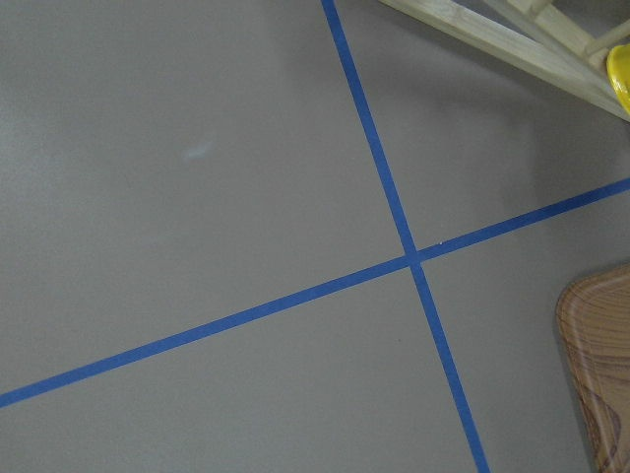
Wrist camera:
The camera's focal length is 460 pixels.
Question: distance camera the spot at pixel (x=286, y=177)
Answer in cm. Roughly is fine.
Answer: 38 cm

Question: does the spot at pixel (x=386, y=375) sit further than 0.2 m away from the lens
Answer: yes

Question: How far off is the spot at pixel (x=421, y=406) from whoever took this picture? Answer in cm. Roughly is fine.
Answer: 39 cm

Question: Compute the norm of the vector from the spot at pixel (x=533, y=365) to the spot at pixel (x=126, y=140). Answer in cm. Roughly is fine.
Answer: 39 cm

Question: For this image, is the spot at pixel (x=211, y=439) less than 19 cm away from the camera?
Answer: no

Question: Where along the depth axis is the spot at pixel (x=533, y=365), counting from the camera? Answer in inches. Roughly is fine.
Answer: 15 in

